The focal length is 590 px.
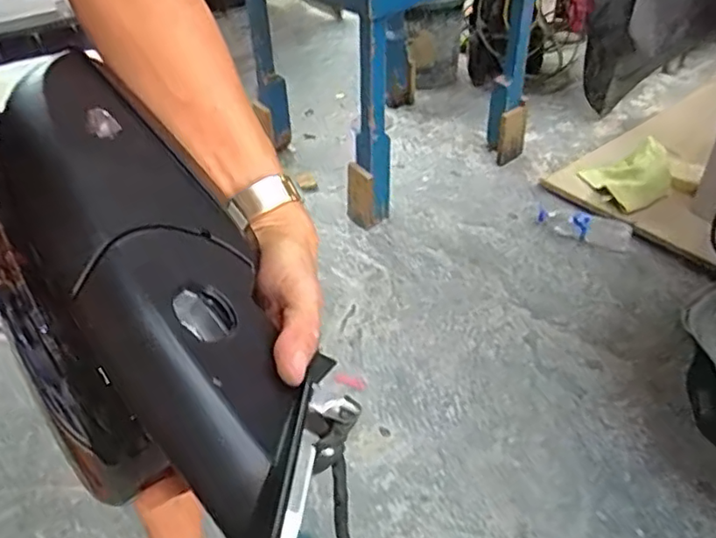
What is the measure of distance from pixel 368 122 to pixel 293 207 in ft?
3.31

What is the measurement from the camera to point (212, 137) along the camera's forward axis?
0.37 m

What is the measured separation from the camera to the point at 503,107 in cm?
161.8

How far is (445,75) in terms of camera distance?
84.37 inches

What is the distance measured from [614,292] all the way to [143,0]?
1206 millimetres

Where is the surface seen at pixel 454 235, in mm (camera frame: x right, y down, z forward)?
(238, -83, 1453)

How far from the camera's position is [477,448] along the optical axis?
3.357 feet

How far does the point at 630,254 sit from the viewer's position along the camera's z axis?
1360 millimetres

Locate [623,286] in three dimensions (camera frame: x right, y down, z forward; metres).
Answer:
(0.596, 0.038, 1.323)

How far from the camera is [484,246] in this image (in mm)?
1404

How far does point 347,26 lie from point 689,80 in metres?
1.41

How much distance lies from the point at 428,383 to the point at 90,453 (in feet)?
2.86

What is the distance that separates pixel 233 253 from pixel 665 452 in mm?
966

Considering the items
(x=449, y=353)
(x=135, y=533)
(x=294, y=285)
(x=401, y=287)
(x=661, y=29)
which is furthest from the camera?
(x=661, y=29)

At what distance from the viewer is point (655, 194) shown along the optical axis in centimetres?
151.5

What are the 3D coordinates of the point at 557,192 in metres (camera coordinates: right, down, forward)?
(0.519, -0.200, 1.536)

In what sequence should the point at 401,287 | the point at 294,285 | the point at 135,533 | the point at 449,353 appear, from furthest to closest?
the point at 401,287 > the point at 449,353 > the point at 135,533 > the point at 294,285

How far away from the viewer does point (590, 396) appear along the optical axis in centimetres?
109.8

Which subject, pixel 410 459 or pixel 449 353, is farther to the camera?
pixel 449 353

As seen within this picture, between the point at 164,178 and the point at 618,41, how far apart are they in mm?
1723

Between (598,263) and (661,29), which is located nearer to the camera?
(598,263)

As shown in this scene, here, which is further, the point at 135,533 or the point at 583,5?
the point at 583,5

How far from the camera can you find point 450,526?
0.93 metres
